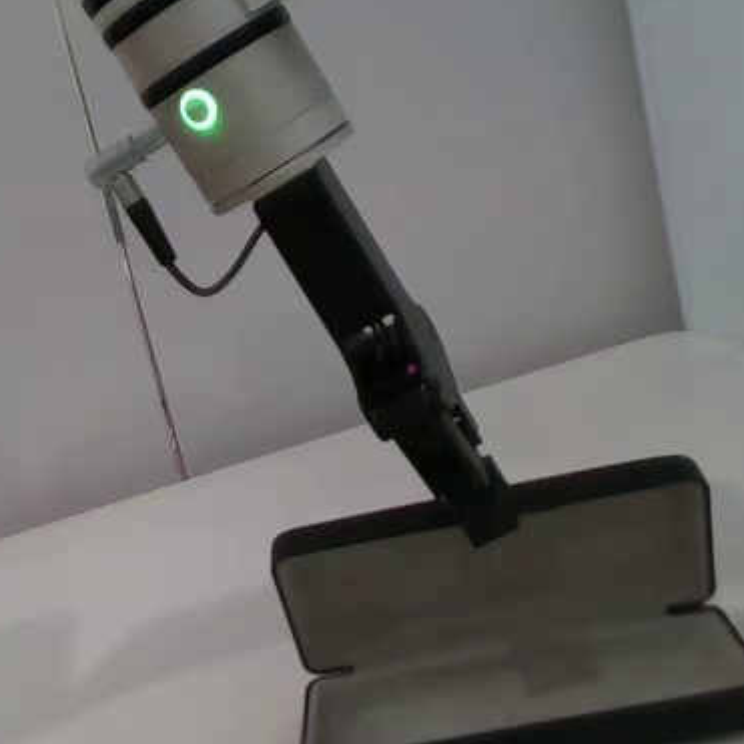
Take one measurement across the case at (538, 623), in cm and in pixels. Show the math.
True span ≈ 16.5 cm
Opposite edges: (307, 669), (713, 590)
Span in the image = √((713 - 307)² + (669 - 590)²) = 414 px
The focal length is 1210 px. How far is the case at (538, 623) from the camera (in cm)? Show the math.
Depth = focal length · true span / span in the image = 1210 · 16.5 / 414 = 48.2 cm
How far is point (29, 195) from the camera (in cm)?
81.0
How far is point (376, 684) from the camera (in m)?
0.494
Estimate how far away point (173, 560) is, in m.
0.720
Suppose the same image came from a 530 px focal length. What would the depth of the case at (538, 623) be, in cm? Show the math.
Depth = focal length · true span / span in the image = 530 · 16.5 / 414 = 21.1 cm
